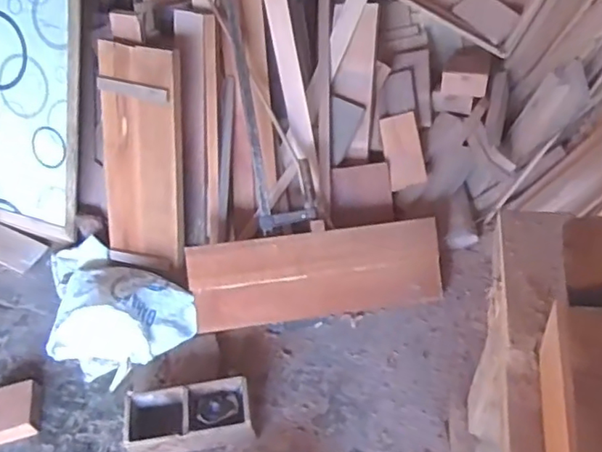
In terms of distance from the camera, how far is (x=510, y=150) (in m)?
1.651

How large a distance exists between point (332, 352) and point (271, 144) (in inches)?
23.84

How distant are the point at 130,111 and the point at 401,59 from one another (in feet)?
2.714

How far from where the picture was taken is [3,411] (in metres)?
1.429

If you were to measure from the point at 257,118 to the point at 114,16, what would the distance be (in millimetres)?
446

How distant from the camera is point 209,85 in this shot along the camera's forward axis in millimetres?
1582

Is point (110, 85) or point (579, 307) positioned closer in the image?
point (579, 307)

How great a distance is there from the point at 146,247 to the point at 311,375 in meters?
0.619

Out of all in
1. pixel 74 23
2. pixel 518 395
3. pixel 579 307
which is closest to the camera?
pixel 579 307

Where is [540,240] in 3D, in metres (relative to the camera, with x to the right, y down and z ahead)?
(0.362, 0.023, 0.866)

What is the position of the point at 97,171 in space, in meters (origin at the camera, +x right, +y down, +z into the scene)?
(-0.672, -0.181, 1.892)

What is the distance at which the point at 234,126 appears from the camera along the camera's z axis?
1639mm

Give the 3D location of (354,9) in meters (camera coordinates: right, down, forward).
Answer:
(0.152, -0.610, 1.618)

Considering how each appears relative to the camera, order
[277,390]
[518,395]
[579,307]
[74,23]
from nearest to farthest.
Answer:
1. [579,307]
2. [518,395]
3. [277,390]
4. [74,23]

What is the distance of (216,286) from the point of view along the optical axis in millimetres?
1501

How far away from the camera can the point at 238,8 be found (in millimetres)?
1531

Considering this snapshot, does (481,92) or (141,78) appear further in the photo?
(481,92)

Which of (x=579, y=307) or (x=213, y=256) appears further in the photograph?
(x=213, y=256)

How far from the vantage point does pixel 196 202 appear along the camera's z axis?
5.621 feet

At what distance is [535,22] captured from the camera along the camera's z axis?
1614 millimetres

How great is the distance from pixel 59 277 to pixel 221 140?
0.654 metres

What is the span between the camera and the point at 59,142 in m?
1.834

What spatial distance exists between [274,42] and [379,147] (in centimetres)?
42.9
